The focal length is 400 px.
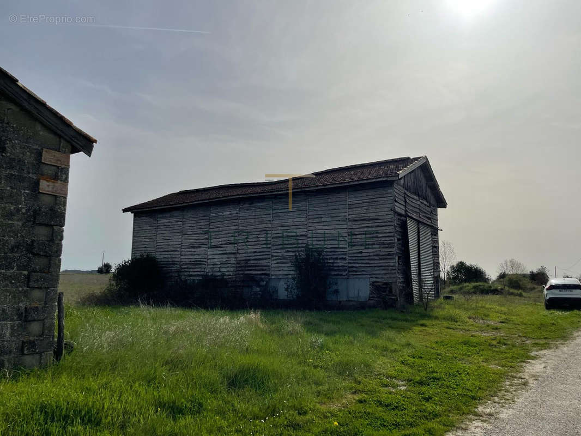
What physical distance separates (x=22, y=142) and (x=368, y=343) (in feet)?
26.0

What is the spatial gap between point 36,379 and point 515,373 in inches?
313

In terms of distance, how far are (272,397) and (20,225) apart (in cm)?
467

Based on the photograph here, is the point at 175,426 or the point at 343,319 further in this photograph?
the point at 343,319

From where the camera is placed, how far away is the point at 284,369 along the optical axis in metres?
6.49

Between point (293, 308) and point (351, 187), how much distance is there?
19.9 ft

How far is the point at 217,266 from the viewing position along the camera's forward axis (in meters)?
21.2

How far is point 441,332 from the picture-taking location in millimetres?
11711

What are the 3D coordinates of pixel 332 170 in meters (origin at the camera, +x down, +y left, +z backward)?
(-2.60, -2.31, -21.59)

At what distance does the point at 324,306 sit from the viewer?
17.5m

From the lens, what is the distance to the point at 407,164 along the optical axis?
735 inches

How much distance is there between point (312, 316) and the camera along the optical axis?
1360cm

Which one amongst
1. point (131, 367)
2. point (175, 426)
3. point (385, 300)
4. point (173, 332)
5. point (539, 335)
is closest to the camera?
point (175, 426)

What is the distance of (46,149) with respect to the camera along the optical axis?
21.9 ft

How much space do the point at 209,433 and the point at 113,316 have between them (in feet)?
26.6

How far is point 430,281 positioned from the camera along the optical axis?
69.5ft

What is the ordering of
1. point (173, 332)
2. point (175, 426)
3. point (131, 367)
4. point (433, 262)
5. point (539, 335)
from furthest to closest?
point (433, 262), point (539, 335), point (173, 332), point (131, 367), point (175, 426)

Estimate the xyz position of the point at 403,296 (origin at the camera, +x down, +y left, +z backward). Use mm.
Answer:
(3427, -4897, -17203)

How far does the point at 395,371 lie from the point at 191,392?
387 cm

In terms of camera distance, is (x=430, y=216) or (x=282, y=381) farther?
(x=430, y=216)

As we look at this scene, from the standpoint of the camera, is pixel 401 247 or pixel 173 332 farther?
pixel 401 247

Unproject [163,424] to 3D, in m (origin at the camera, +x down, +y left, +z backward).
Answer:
(2.27, 1.39, -4.34)

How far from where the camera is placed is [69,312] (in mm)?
11008
